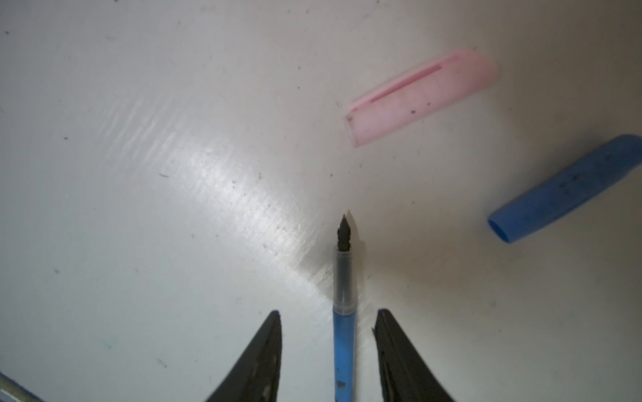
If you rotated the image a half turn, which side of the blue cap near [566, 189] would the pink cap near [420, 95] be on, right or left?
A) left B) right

B

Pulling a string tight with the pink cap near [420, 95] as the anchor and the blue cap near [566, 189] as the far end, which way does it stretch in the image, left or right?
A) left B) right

B

